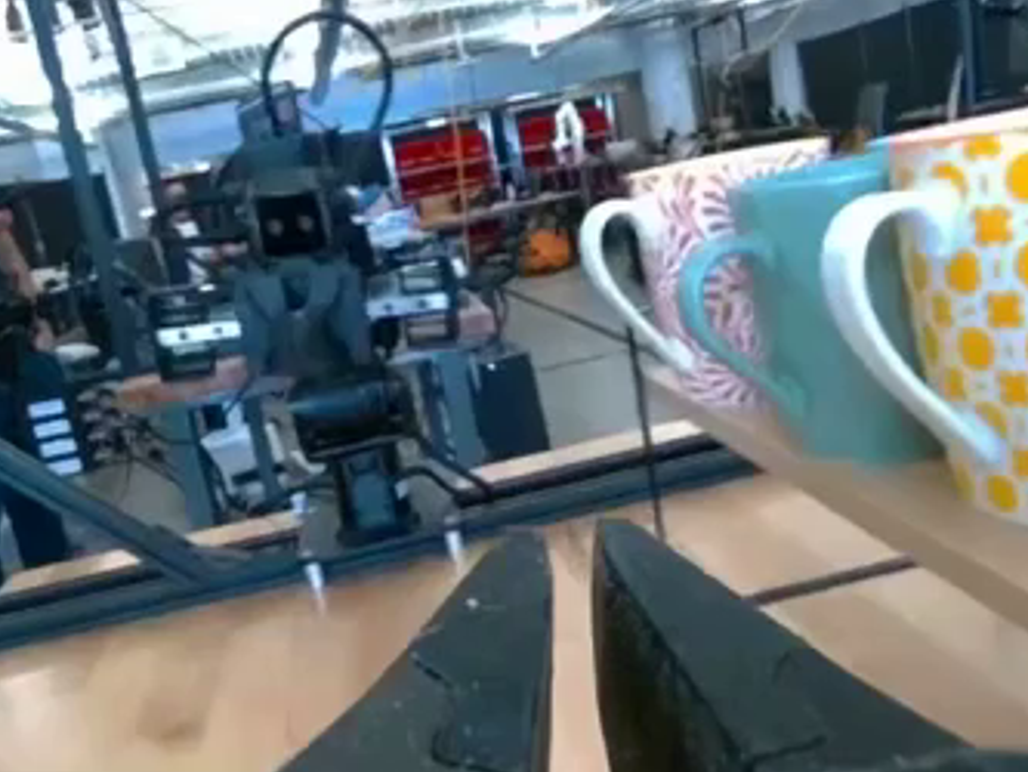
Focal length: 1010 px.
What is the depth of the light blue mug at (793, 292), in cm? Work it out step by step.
Actual size ≈ 9.7 cm
Endpoints: (771, 178), (824, 454)
Apparent size = √((824 − 771)² + (454 − 178)²) = 281 px
Distance from the camera = focal length × actual size / apparent size = 1010 × 9.7 / 281 = 34.9 cm
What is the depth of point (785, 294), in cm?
33.4
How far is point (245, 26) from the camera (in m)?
4.311
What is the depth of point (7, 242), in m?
2.493
